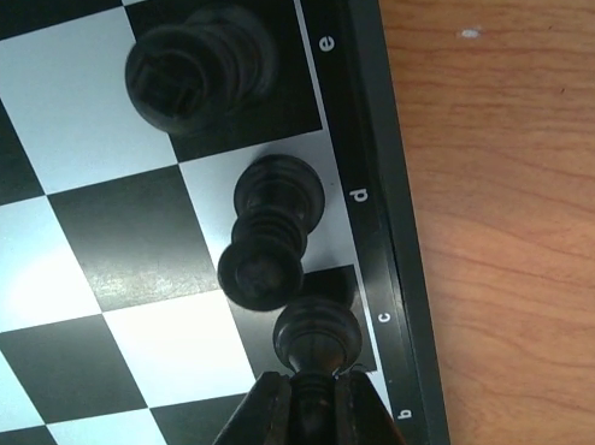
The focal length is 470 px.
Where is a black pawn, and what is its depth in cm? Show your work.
Position in the image: (278, 190)
Endpoints: (235, 224), (306, 241)
Apparent size = sqrt((306 - 235)^2 + (241 - 224)^2) = 73 px
Real size ≈ 1.4 cm
Depth = focal length * real size / apparent size = 470 * 1.4 / 73 = 9.0 cm
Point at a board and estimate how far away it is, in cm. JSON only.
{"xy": [90, 357], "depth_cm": 12.3}
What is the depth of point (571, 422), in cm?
14.8
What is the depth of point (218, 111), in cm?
6.1
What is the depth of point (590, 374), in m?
0.140
